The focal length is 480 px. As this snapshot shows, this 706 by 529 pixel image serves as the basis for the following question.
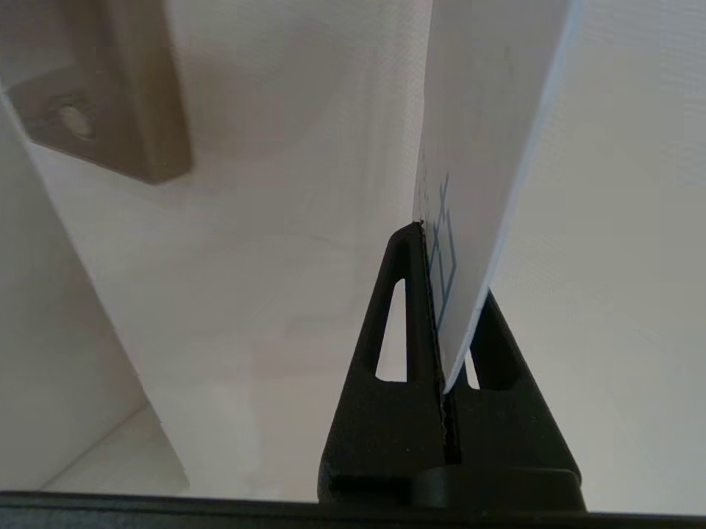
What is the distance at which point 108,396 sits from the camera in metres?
0.92

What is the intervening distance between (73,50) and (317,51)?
101 millimetres

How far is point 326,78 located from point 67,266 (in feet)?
2.26

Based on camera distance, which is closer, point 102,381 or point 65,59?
point 65,59

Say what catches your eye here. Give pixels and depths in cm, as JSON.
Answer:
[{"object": "backplate", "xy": [120, 111], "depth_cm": 19.6}]

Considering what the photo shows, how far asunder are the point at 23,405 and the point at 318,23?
33.76 inches

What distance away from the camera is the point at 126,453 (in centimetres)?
95.2

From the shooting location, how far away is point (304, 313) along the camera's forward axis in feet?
0.84

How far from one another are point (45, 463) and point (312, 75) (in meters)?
0.98

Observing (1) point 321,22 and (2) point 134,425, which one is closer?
(1) point 321,22

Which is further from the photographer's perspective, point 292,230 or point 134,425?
point 134,425

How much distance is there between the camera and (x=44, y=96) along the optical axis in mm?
211

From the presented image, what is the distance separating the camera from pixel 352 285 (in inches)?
8.85

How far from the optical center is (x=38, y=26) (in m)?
0.19

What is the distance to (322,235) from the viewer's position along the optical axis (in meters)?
0.21

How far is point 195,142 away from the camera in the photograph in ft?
0.69

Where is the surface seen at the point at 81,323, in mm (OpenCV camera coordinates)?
(-433, 95, 782)

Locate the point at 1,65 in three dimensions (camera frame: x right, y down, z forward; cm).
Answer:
(-14.9, -8.5, 21.0)
